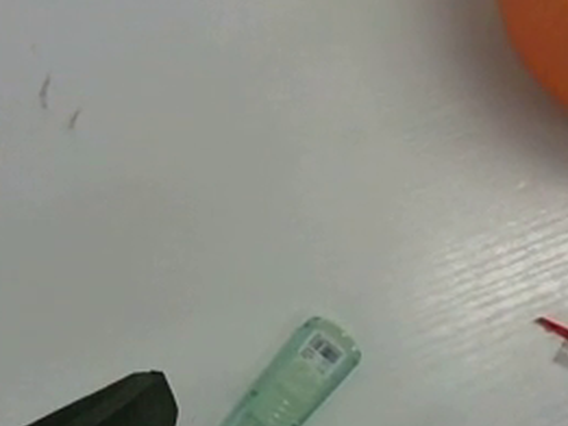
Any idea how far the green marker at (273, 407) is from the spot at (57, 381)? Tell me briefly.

About 9 centimeters, straight-line.

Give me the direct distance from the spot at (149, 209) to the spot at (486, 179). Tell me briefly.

About 14 centimeters, straight-line.

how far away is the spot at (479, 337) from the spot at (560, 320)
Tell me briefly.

Around 4 centimeters, point to point.

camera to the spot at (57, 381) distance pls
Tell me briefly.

Somewhere near 36 centimeters.

